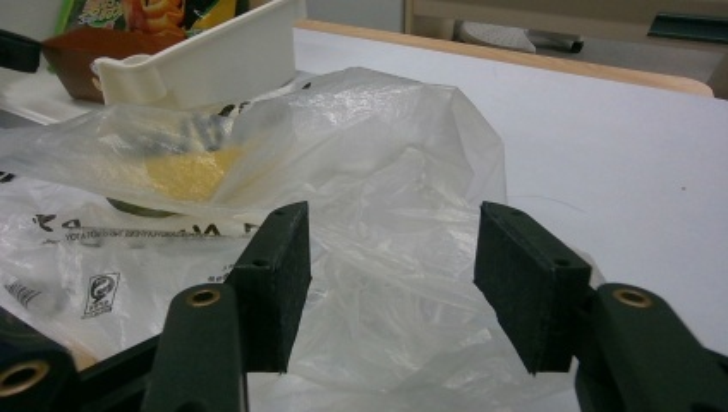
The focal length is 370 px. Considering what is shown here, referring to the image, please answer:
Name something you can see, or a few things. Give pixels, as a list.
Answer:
- plastic bag (361, 172)

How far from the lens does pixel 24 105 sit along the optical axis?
14.15 inches

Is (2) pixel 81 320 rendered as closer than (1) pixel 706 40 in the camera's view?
Yes

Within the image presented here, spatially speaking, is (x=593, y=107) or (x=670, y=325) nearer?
(x=670, y=325)

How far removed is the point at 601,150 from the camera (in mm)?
276

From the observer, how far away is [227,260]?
0.647 feet

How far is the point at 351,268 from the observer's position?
0.606 feet

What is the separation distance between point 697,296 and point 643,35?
1.308 meters

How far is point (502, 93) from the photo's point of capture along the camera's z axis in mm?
345

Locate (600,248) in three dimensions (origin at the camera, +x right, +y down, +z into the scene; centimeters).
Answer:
(13.4, 2.4, 20.9)

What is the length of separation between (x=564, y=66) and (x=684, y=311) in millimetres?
328

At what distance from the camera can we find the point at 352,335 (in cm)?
16.6

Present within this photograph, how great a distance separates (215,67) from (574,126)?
287 millimetres

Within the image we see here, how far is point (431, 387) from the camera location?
0.148 meters

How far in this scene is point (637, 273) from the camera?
0.196 metres

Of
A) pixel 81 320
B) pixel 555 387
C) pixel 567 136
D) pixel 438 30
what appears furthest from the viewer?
pixel 438 30

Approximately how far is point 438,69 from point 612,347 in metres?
0.368

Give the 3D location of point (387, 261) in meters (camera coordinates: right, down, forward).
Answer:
(0.012, 0.028, 0.187)
